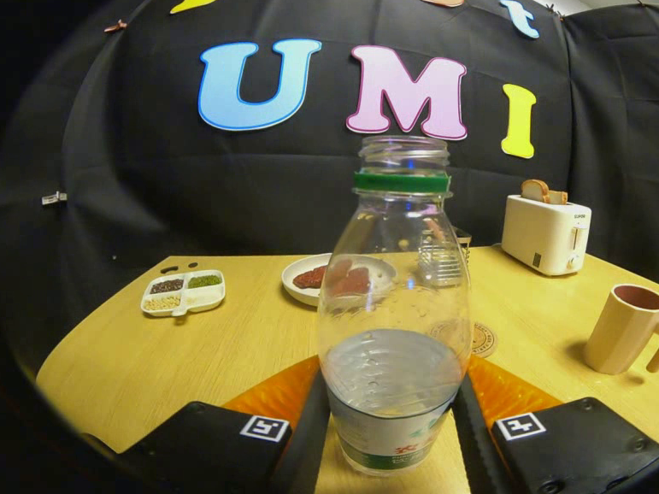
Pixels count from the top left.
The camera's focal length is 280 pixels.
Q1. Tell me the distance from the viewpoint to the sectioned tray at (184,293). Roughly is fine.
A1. Around 0.40 m.

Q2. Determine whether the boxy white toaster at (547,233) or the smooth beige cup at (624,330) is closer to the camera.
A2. That's the smooth beige cup.

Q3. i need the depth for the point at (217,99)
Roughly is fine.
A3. About 0.54 m from the camera.

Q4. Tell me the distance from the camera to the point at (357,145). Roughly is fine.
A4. It's 0.62 m away.

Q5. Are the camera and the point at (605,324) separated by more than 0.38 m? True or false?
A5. False.

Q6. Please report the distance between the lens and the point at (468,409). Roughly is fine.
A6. Roughly 0.08 m from the viewpoint.

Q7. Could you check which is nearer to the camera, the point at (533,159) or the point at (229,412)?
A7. The point at (229,412) is in front.

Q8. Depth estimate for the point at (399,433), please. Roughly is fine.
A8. That's 0.09 m.

